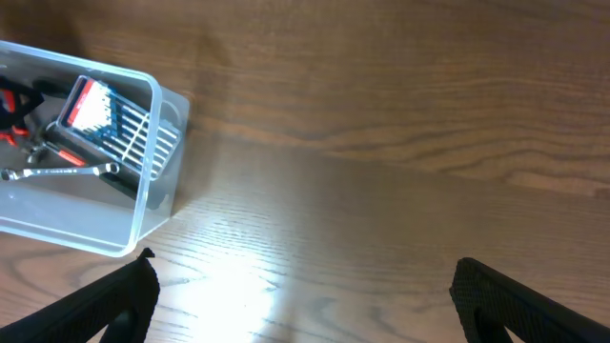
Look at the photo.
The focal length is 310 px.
**How far does the hand have to reach forward to get level with the container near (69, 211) in millimetres? Digits only.**
278

**How far should I advance the hand so its fingertips are level with the silver wrench in millimetres? Digits only.**
281

**For the container, what's the left/right correction for the gripper in millimetres? Digits only. Use signs: + is right.**
-315

